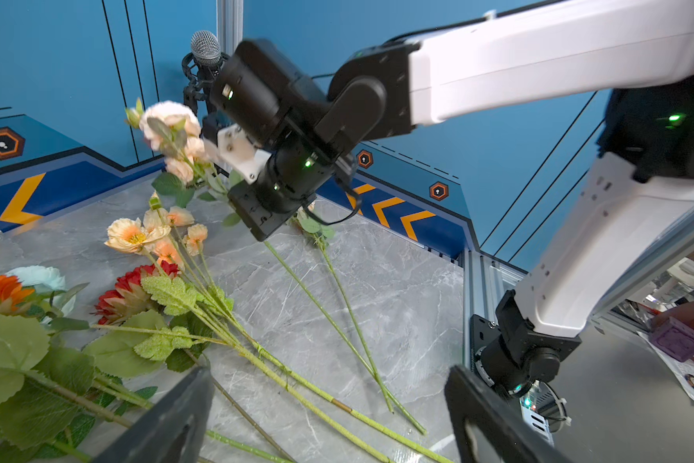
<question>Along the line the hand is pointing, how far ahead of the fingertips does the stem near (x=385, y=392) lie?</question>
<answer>16.2 cm.</answer>
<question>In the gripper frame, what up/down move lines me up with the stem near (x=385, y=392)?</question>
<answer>Down by 25.6 cm.</answer>
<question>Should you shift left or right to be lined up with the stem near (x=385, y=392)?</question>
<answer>Right.</answer>
